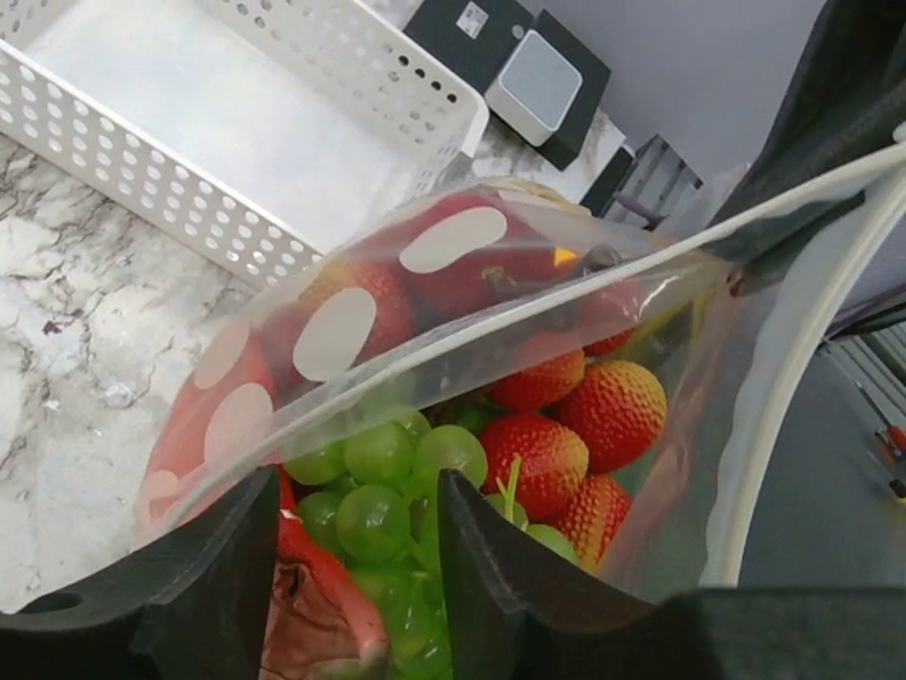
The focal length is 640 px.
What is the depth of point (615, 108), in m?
0.722
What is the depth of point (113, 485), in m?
0.355
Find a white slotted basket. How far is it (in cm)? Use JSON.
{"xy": [187, 107], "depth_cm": 45.4}
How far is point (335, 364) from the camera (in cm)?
15.9
